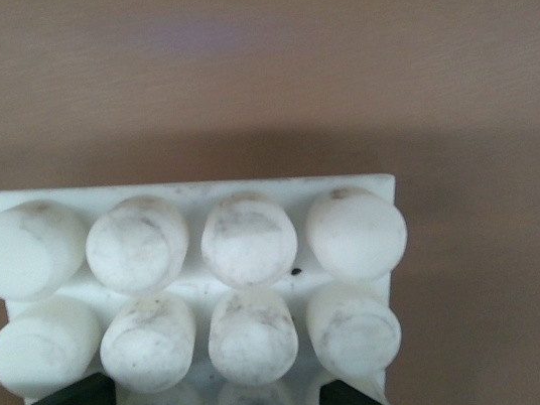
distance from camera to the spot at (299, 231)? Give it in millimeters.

107 millimeters.

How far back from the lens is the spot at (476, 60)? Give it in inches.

5.1 inches.

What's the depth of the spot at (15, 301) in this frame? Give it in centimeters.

9.7 centimeters.

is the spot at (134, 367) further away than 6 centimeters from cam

Yes.

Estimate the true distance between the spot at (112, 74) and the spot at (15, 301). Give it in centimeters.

7.1 centimeters.

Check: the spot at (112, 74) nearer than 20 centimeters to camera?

Yes.

